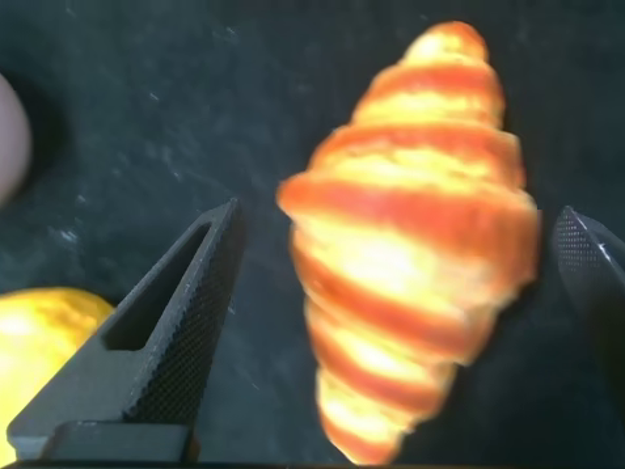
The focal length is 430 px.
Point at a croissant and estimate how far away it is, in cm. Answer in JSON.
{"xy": [409, 207], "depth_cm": 11.2}
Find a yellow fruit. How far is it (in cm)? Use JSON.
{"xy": [21, 332], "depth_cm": 12.1}
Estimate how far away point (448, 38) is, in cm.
13.5
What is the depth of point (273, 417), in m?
0.167
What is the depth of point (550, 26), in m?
0.151
